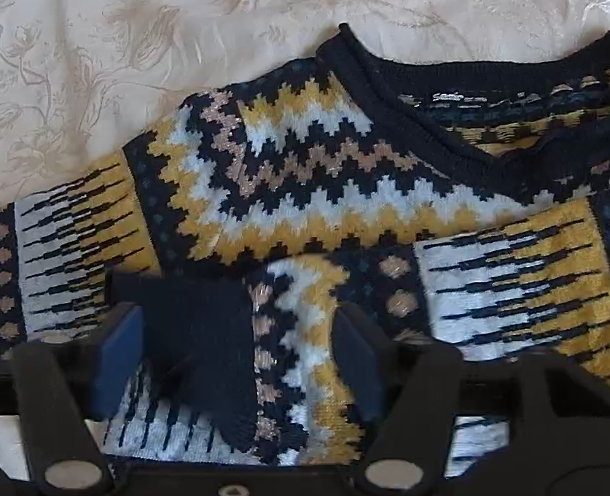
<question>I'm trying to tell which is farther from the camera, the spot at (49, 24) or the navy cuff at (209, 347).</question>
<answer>The spot at (49, 24)</answer>
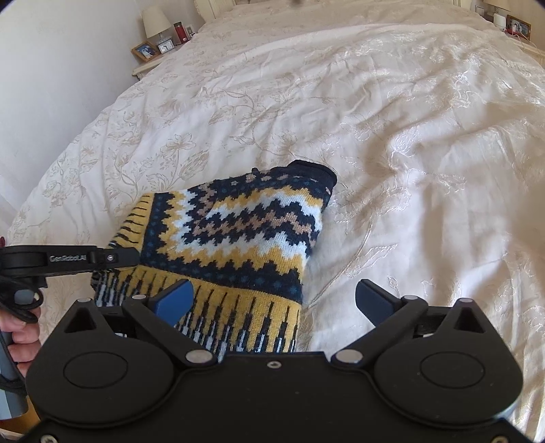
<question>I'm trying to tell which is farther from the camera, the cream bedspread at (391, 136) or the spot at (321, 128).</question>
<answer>The spot at (321, 128)</answer>
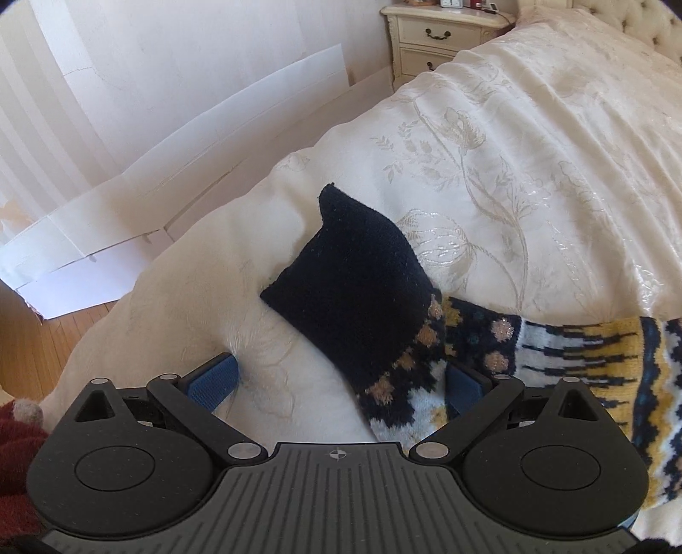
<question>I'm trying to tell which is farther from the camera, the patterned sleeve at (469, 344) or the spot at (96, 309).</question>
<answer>The spot at (96, 309)</answer>
